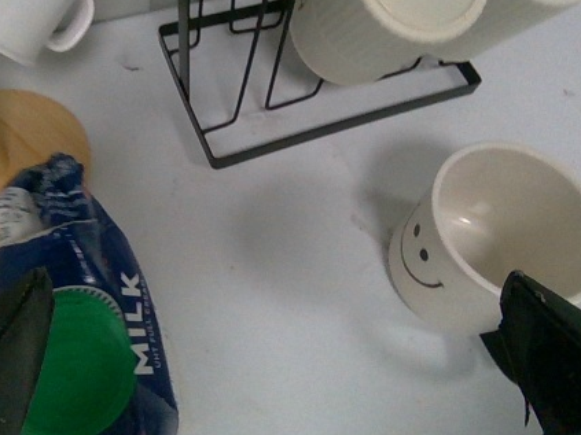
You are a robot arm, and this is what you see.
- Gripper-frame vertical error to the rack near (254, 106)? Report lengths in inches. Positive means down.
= 3.9
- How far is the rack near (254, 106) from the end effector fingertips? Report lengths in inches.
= 12.3
